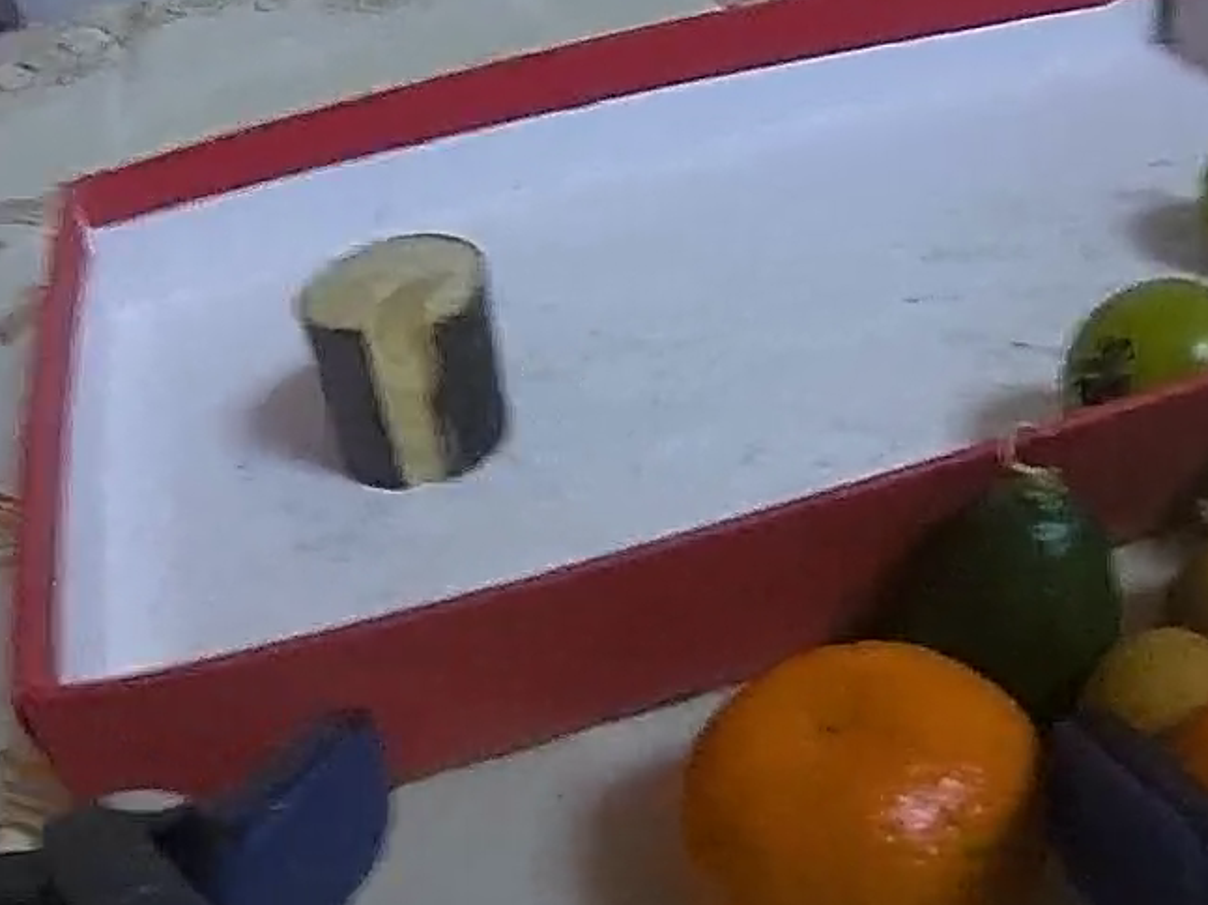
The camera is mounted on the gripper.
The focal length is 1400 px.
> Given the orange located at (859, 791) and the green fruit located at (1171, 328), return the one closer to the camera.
orange
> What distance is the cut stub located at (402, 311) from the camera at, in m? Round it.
0.24
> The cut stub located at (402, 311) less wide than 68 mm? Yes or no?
Yes
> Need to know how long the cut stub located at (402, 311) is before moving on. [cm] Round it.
5
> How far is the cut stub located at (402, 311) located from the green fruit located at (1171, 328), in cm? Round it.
13
